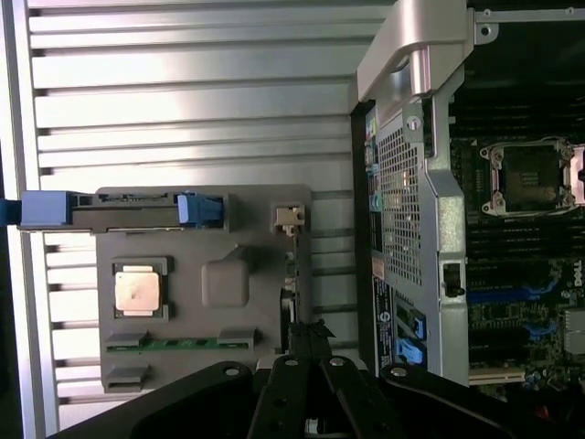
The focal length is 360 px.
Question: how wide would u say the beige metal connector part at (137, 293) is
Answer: 4.3 centimeters

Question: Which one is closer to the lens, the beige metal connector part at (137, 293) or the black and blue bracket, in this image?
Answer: The black and blue bracket

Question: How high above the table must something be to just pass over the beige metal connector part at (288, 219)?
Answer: 11.7 centimeters

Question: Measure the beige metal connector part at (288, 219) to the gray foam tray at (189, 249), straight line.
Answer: 15.8 centimeters

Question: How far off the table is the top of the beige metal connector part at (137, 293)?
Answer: 2.1 centimeters

